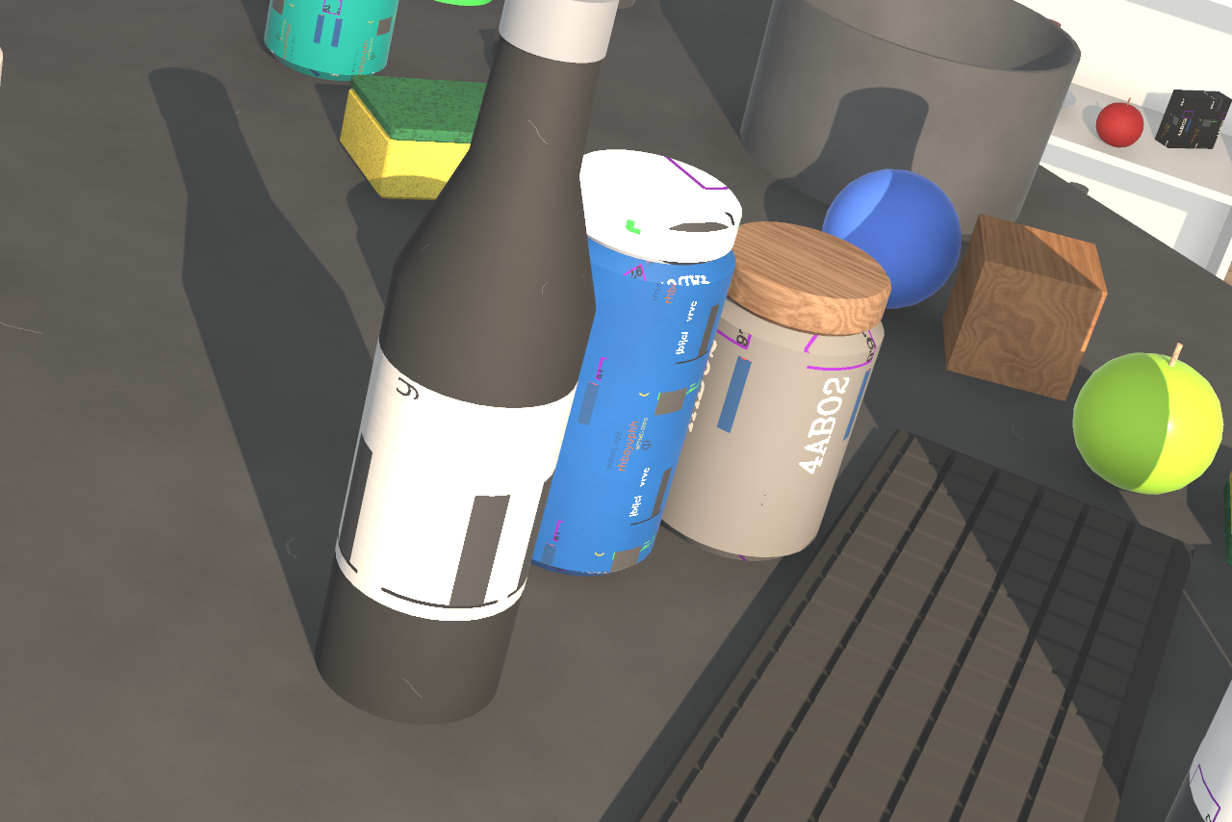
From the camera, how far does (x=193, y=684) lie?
2.054 feet

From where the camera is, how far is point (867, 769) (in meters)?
0.64

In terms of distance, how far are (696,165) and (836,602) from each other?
0.43 m

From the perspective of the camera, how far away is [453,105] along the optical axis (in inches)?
39.16

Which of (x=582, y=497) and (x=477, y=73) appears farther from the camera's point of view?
(x=477, y=73)

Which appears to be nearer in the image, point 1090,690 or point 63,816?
point 63,816

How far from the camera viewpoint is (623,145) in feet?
3.62

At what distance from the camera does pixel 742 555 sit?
757 mm

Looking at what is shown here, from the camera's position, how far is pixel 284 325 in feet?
2.75

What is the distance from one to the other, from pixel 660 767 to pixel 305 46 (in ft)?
1.81

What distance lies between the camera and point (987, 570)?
76.6 centimetres

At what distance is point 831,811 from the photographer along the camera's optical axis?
618mm

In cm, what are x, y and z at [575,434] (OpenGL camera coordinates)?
(-1.4, -0.8, -69.5)

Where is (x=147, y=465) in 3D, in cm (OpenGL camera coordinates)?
(-16.5, -1.9, -72.5)

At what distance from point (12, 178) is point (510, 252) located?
40.9 cm

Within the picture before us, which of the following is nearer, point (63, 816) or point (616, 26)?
point (63, 816)

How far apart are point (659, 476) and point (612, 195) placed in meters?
0.10
